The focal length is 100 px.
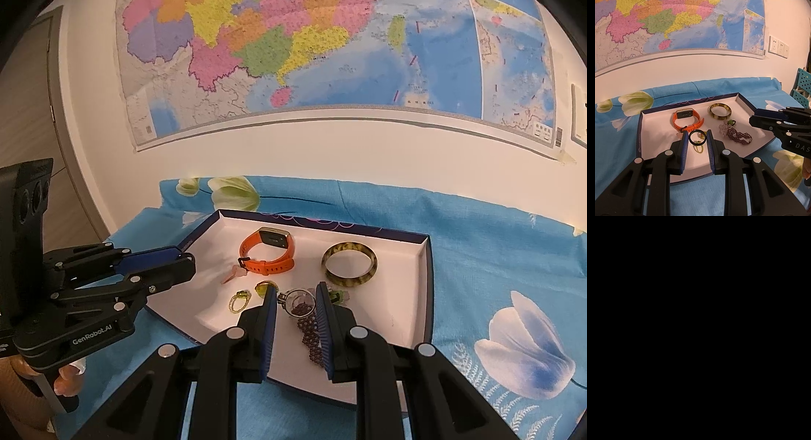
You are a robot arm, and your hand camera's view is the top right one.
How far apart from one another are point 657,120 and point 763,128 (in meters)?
0.232

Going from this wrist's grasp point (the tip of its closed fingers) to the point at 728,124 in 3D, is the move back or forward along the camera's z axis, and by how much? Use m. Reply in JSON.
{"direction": "forward", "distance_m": 0.099}

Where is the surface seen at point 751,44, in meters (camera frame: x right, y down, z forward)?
(0.200, -0.253, 0.320)

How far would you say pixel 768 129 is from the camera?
0.388 ft

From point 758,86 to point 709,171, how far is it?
1.386ft

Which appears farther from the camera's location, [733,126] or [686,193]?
[733,126]

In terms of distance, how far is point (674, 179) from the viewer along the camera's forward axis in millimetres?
140

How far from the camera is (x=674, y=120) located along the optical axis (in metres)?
0.239

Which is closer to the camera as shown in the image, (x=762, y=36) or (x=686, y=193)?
(x=686, y=193)

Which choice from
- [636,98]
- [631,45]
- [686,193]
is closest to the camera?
[686,193]

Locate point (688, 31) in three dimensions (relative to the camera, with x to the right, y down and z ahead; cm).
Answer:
(-3.9, -21.9, 23.3)

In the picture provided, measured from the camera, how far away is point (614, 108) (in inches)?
9.82

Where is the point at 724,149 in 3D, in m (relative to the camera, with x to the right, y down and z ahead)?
(0.020, 0.037, 0.085)

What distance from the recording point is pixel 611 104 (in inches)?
9.47

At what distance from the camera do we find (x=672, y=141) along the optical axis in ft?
0.661

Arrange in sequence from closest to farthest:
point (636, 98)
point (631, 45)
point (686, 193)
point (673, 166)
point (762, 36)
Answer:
point (673, 166)
point (686, 193)
point (631, 45)
point (636, 98)
point (762, 36)

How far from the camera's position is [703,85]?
0.338 meters

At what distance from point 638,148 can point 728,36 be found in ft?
1.313

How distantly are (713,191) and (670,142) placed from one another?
0.131 meters

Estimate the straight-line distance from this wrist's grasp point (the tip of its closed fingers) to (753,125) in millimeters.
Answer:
87

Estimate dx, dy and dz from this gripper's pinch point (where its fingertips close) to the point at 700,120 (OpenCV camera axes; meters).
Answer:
(0.003, -0.003, 0.124)

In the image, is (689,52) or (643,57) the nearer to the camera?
(643,57)

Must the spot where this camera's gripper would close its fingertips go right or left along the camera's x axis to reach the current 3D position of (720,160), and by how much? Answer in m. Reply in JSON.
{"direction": "right", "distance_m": 0.022}

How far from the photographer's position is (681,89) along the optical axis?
0.318 metres

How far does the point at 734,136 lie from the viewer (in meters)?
0.219

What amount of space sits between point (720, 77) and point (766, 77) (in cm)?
29.5

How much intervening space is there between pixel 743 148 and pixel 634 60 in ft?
1.194
